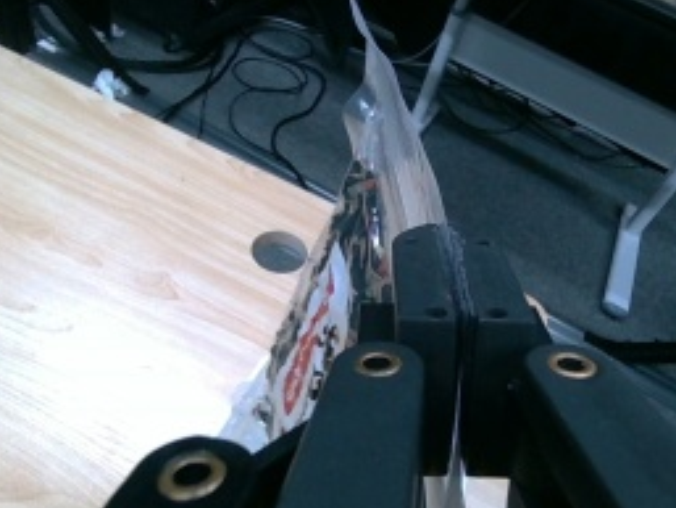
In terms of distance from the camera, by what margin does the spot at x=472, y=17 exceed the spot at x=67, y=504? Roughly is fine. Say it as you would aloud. one thousand one hundred forty-three millimetres
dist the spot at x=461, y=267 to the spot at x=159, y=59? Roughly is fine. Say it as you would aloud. one thousand seven hundred seventy millimetres
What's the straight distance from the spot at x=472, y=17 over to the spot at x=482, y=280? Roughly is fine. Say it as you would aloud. one thousand five hundred eighty-five millimetres
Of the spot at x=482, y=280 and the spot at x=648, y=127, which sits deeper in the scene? the spot at x=648, y=127
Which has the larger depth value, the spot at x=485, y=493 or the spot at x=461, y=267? the spot at x=485, y=493
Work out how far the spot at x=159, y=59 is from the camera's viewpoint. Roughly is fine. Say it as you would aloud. one thousand six hundred eighty-six millimetres
